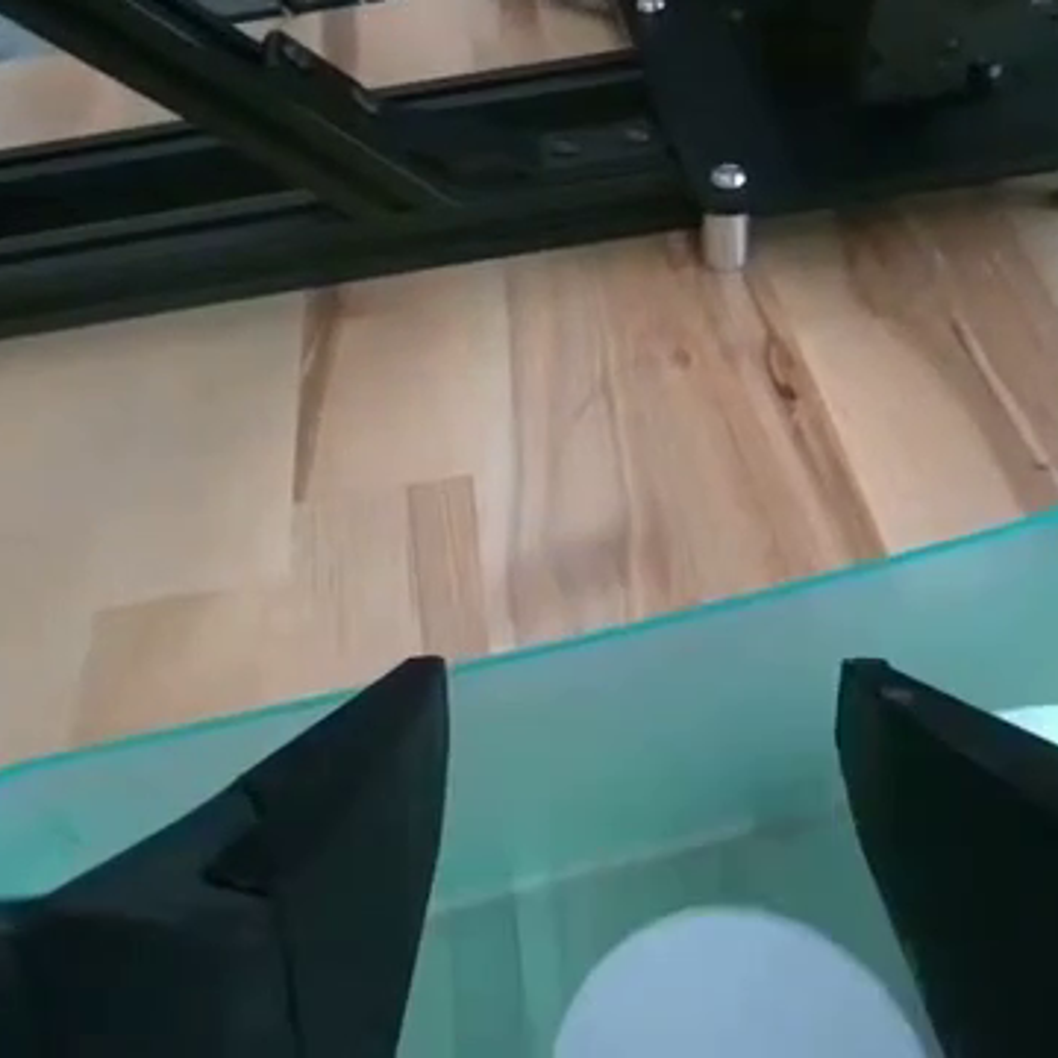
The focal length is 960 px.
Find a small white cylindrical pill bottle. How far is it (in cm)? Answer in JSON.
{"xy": [742, 985], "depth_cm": 9.0}
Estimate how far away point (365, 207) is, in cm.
26.2
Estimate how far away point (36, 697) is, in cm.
20.2
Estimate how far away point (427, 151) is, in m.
0.26
